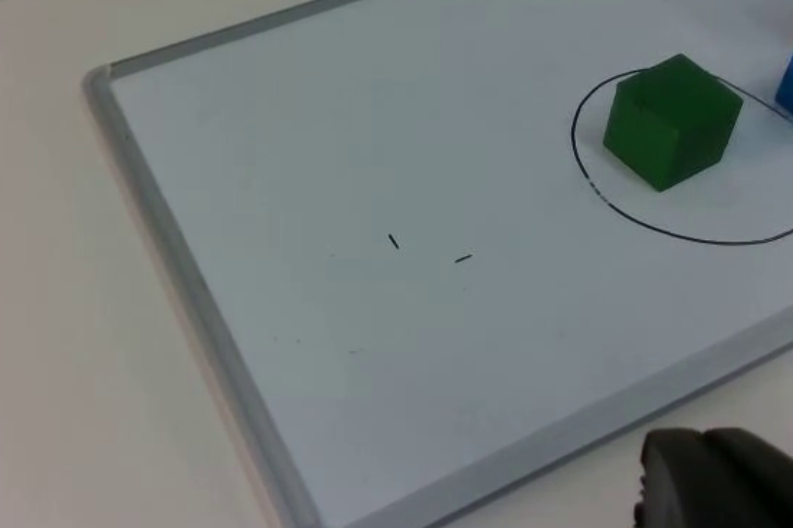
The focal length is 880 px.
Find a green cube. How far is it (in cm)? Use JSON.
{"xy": [672, 121], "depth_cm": 48.4}
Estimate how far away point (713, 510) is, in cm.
9.4
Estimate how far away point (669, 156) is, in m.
0.490
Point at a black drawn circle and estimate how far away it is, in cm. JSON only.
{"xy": [694, 239], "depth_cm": 49.7}
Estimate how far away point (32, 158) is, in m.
0.566
